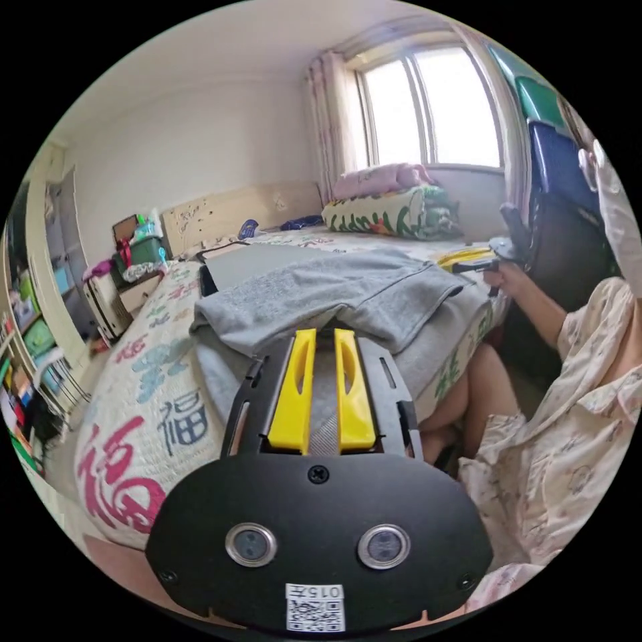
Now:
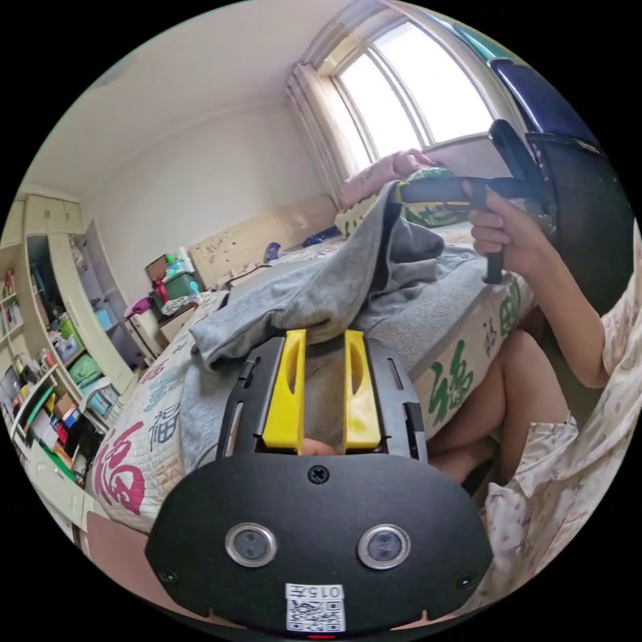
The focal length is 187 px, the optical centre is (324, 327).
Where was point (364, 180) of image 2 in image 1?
[362, 179]
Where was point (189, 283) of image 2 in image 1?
[157, 249]
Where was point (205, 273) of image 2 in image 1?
[174, 240]
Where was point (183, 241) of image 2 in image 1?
[157, 203]
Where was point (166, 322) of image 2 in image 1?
[126, 289]
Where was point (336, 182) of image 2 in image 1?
[328, 173]
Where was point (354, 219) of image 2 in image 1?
[344, 214]
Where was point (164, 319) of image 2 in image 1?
[124, 285]
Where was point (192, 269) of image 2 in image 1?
[161, 233]
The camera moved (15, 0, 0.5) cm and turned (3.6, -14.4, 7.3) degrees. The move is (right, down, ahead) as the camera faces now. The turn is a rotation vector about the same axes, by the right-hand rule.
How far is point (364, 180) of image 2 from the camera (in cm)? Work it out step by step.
Match in image 1: (362, 179)
Lens distortion: too large to triangulate
Depth by eye: about 126.0 cm
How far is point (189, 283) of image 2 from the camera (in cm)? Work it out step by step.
Match in image 1: (157, 249)
Lens distortion: too large to triangulate
Depth by eye: about 190.6 cm
